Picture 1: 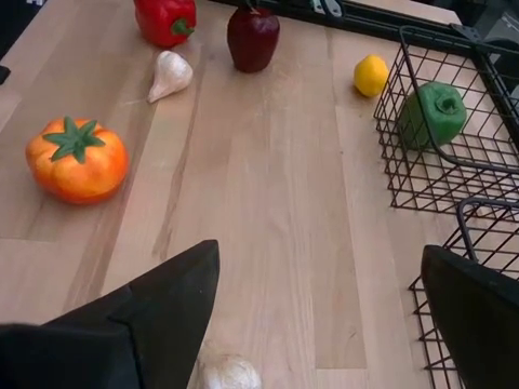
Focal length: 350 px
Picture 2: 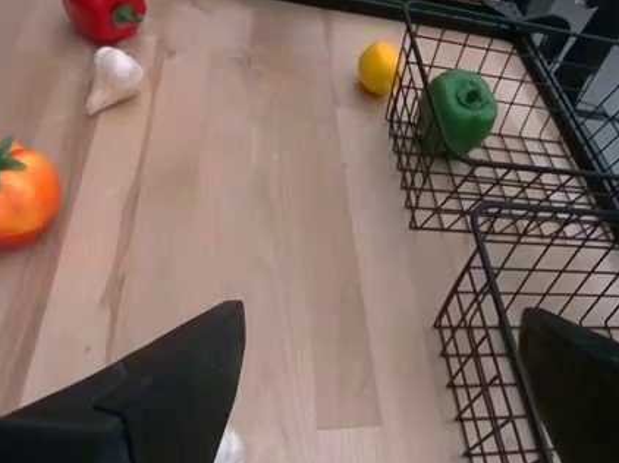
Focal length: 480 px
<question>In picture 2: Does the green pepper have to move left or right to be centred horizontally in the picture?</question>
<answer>left</answer>
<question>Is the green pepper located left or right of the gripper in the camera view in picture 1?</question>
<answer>right</answer>
